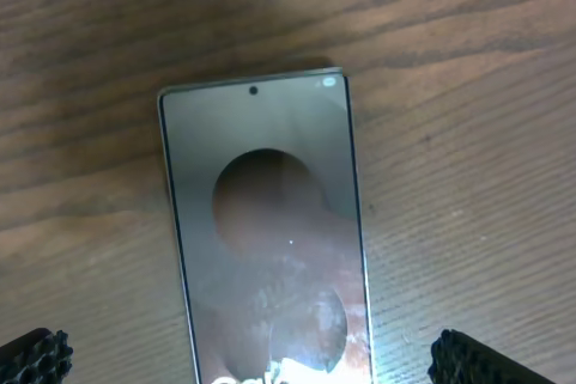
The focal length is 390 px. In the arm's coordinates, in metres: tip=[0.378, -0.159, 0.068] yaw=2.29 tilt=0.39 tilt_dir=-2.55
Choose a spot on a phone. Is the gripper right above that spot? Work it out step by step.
Phone: pixel (259, 130)
Going straight down, the gripper lands at: (238, 284)
Offset right in the image ~ 0.007 m
Offset up in the image ~ 0.064 m
Image right, in the arm's axes = (cos(yaw), sin(yaw)) = (cos(2.29), sin(2.29)) = (-0.659, 0.752)
Image up, in the arm's axes = (-sin(yaw), cos(yaw)) = (-0.752, -0.659)
Move = offset right * image right + offset up * image up = 0.007 * (-0.659, 0.752) + 0.064 * (-0.752, -0.659) = (-0.053, -0.037) m
New position = tip + move = (0.378, -0.159) + (-0.053, -0.037) = (0.325, -0.196) m
Length of the move = sqrt((-0.053)**2 + (-0.037)**2) = 0.065 m
Lined up (within 0.02 m)? 0.065 >= 0.02, so no
